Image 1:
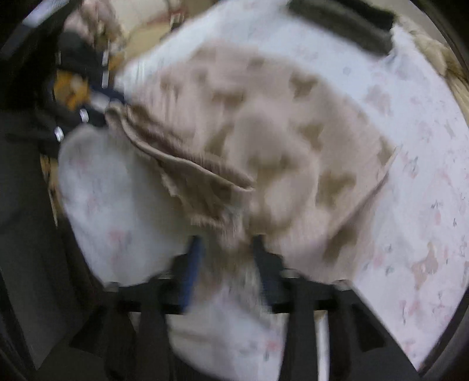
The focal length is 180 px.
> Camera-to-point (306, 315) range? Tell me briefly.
About 5.3 cm from the camera.
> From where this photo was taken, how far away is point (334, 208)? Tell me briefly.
15.1 cm, roughly.
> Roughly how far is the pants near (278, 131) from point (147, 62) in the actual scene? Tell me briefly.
32.1 cm or so.
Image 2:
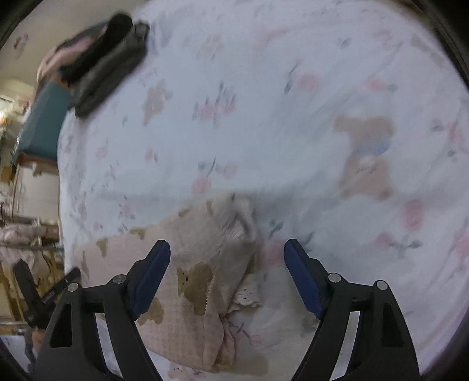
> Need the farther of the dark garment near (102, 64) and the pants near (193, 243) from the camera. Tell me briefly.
The dark garment, by depth.
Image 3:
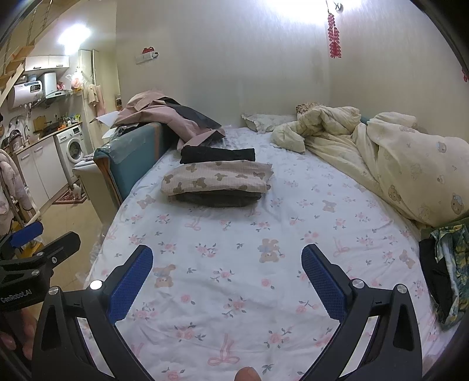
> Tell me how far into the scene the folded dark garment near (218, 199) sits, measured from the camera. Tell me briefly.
Estimated at 57.4 cm.
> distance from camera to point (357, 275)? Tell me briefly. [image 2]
10.3 cm.
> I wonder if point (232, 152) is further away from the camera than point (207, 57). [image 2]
nope
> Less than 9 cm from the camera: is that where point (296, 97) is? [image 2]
nope
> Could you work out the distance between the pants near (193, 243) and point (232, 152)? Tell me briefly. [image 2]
approx 9.0 cm
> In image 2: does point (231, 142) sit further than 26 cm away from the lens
nope
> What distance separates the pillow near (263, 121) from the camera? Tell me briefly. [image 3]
143.4 cm.
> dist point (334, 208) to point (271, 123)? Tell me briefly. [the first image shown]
They're about 10.7 cm apart.
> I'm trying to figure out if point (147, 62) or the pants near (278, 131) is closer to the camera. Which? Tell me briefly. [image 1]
Looks like the pants near (278, 131).
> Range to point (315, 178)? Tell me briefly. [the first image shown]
Approximately 15.9 cm.
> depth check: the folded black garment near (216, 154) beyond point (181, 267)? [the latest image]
yep
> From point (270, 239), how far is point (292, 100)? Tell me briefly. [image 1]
About 17.2 cm.
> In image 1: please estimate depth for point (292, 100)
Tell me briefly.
19.7 cm, roughly.
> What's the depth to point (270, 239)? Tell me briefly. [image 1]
The depth is 15.0 cm.
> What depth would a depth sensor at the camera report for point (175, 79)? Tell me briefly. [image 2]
Roughly 22.8 cm from the viewpoint.
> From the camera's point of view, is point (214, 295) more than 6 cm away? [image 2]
yep
